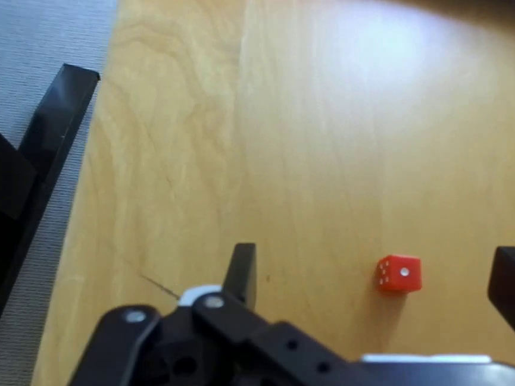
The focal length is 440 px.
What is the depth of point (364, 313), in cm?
20.3
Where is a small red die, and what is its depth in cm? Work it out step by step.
Pixel: (397, 271)
Opposite edges: (376, 272), (420, 274)
Span in the image = √((420 − 376)² + (274 − 272)²) = 44 px
Physical span ≈ 2.0 cm
Depth = focal length × physical span ÷ span in the image = 440 × 2.0 ÷ 44 = 20.0 cm
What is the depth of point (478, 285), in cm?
21.7
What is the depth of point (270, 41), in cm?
23.8
